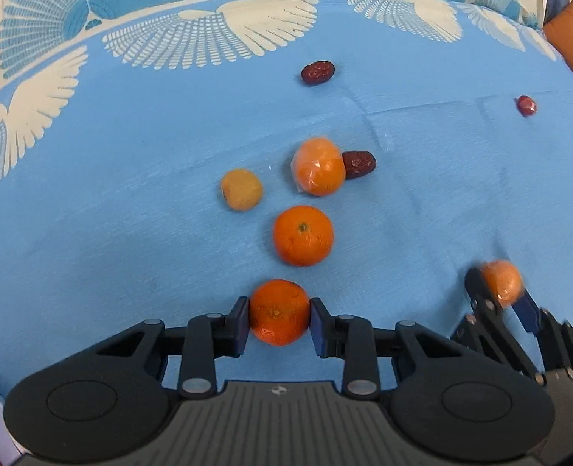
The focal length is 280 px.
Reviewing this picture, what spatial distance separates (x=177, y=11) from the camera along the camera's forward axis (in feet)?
0.840

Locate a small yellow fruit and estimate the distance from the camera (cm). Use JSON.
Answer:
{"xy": [241, 189], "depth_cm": 17.4}

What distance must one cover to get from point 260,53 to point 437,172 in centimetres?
20.2

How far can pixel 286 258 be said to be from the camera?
0.546ft

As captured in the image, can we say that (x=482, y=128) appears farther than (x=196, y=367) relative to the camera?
Yes

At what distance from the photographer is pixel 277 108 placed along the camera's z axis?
0.218 meters

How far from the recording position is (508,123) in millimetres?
252

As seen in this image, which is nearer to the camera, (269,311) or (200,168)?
(269,311)

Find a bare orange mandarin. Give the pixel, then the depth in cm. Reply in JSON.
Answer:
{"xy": [279, 311], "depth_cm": 13.1}

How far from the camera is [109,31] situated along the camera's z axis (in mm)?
232

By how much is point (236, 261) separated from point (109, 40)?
32.3 cm

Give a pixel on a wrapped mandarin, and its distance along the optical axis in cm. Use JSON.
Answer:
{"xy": [319, 166], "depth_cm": 17.6}

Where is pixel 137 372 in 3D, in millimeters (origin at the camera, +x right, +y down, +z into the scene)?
(-38, 36, 59)

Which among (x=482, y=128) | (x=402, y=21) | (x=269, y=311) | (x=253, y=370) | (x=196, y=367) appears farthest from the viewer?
(x=402, y=21)

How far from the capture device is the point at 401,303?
0.568 ft

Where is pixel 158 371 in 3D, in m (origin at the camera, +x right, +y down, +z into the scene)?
(-0.041, 0.044, 0.075)

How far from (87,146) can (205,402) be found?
0.796 feet

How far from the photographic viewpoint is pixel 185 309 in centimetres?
16.4

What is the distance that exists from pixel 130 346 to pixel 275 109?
7.92 inches

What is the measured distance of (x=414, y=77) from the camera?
25.0cm
